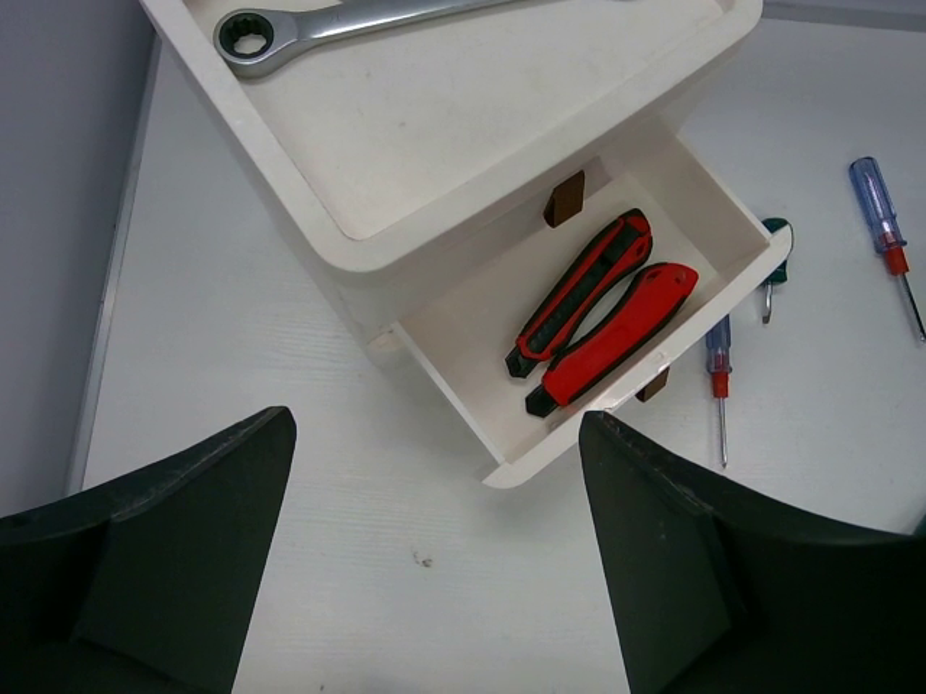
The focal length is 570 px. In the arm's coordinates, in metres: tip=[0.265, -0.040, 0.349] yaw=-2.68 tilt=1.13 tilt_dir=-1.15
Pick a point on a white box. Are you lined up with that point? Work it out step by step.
White box: pixel (407, 152)
Where the gripper would land if it went straight down: (421, 473)
Gap right in the image ≈ -0.012 m
Gap up in the image ≈ 0.144 m
Image right, in the arm's axes = (cos(yaw), sin(yaw)) = (cos(-2.68), sin(-2.68)) = (-0.895, -0.445)
Image up, in the arm's axes = (-sin(yaw), cos(yaw)) = (0.445, -0.895)
Move = gap right · image right + gap up · image up = -0.012 · (-0.895, -0.445) + 0.144 · (0.445, -0.895) = (0.075, -0.124) m
Target = tip + move = (0.265, -0.040) + (0.075, -0.124) = (0.340, -0.164) m
Length of the move = √(0.075² + (-0.124)²) = 0.145 m
Lined up (within 0.02 m)? 0.145 ≥ 0.02, so no
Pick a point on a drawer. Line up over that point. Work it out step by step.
Drawer: pixel (460, 336)
Where the gripper would land if it went straight down: (421, 473)
Gap right in the image ≈ 0.026 m
Gap up in the image ≈ 0.095 m
Image right, in the arm's axes = (cos(yaw), sin(yaw)) = (cos(-2.68), sin(-2.68)) = (-0.895, -0.445)
Image up, in the arm's axes = (-sin(yaw), cos(yaw)) = (0.445, -0.895)
Move = gap right · image right + gap up · image up = 0.026 · (-0.895, -0.445) + 0.095 · (0.445, -0.895) = (0.019, -0.097) m
Target = tip + move = (0.265, -0.040) + (0.019, -0.097) = (0.284, -0.137) m
Length of the move = √(0.019² + (-0.097)²) = 0.099 m
Lined up already (within 0.02 m)? 0.099 ≥ 0.02, so no
